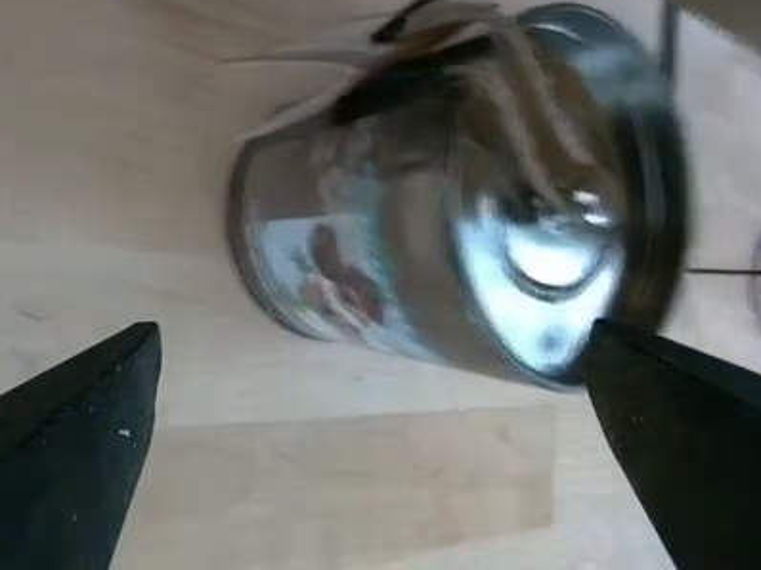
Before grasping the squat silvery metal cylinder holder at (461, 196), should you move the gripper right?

Yes.

